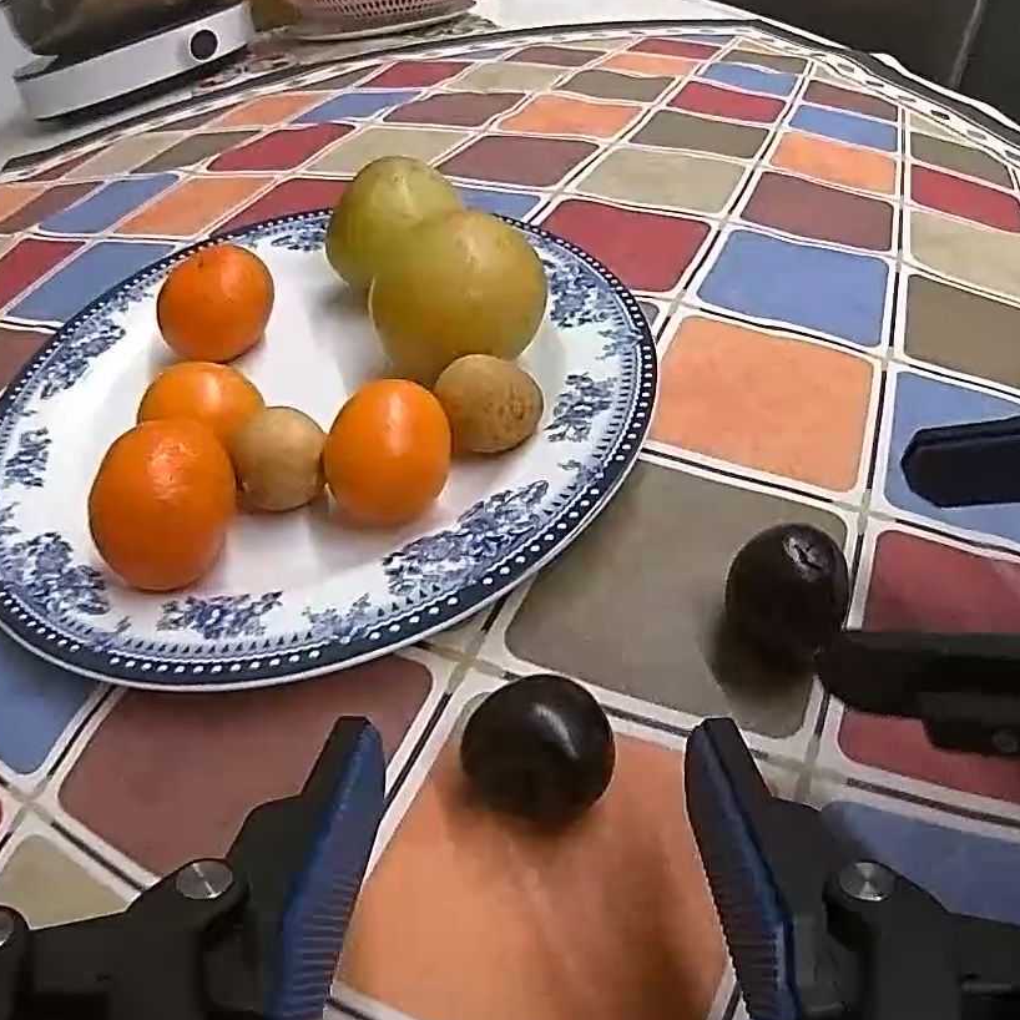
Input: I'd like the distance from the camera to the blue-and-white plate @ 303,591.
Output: Roughly 165 millimetres
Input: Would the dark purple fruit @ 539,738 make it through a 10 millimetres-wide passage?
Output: No
